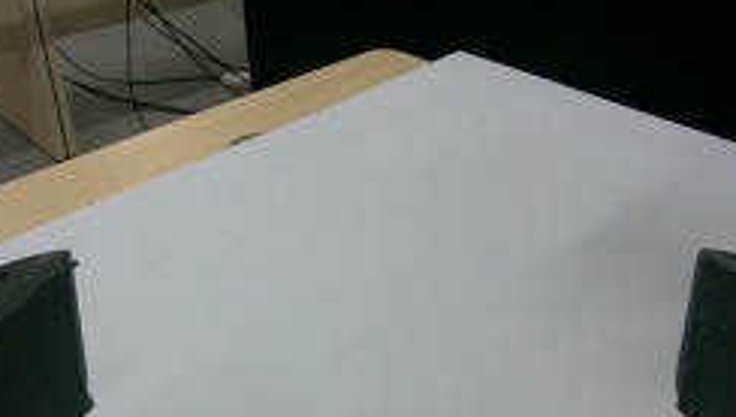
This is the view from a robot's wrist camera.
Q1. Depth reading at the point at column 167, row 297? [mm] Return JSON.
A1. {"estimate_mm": 340}

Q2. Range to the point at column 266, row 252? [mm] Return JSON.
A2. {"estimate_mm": 379}

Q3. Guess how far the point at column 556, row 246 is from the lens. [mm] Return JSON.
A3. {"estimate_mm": 403}

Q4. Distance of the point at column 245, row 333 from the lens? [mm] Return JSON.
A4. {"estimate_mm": 323}

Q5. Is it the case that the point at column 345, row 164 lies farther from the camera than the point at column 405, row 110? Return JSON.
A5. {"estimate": false}

